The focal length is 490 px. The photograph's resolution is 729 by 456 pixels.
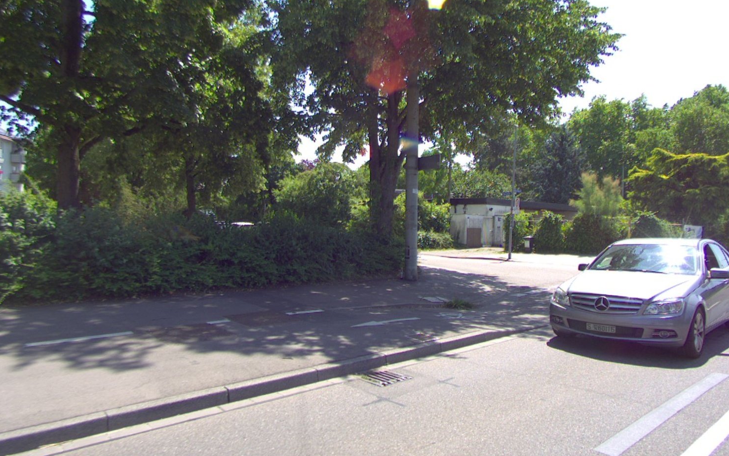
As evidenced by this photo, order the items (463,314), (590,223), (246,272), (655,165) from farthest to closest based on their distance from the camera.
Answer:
(655,165), (590,223), (246,272), (463,314)

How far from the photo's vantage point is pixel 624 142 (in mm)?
71392

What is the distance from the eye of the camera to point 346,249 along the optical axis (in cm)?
1185

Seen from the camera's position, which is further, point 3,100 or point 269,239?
point 3,100

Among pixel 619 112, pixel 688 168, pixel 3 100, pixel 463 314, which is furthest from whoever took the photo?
pixel 619 112

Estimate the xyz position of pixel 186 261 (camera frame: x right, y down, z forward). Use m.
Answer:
(-3.49, 0.62, 9.40)

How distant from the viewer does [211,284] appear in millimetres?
8992

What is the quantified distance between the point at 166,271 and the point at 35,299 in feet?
6.88

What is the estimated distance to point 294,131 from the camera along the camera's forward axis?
14316 millimetres

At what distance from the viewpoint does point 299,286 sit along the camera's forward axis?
10591 millimetres

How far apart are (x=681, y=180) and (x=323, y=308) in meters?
30.5

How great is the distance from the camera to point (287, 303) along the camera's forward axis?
335 inches

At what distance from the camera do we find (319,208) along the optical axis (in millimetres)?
39254

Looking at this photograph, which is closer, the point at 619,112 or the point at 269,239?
the point at 269,239

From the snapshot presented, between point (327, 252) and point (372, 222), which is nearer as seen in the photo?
point (327, 252)

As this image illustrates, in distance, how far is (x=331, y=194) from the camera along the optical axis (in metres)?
39.4

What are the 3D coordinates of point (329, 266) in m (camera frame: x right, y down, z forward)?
(-0.83, 0.88, 11.59)

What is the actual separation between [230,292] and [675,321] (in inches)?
284

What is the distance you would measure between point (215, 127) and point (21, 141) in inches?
211

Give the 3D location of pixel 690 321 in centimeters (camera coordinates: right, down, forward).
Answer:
(388, 107, 604)

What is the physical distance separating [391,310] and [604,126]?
252ft

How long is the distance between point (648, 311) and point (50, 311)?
322 inches

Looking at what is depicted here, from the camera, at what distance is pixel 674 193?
3089 centimetres
